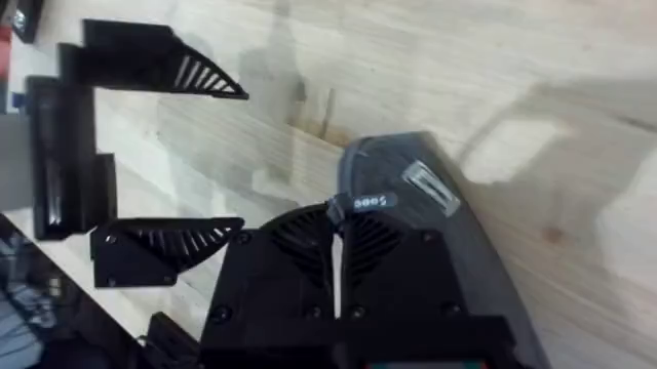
**Question:** Which lies at a shorter distance from the camera: the point at (x=48, y=233) or the point at (x=419, y=28)? Tell me briefly.
**Answer:** Going with the point at (x=48, y=233).

**Question:** Need depth of the point at (x=348, y=122) from the camera. [inches] Tell me briefly.
**Answer:** Roughly 12.8in.

**Question:** Compare the depth of the point at (x=130, y=169) and the point at (x=118, y=260). Which is farther? Tell me briefly.
**Answer:** the point at (x=130, y=169)

**Question:** I need the actual distance from the point at (x=48, y=233) to the point at (x=130, y=169), not the on-screen one. [inches] Tell me briefly.
**Answer:** I'd say 10.5in.

**Question:** What's the distance from my viewpoint to the point at (x=356, y=40)? [inches] Tell me briefly.
**Answer:** The point at (x=356, y=40) sits about 12.3in away.

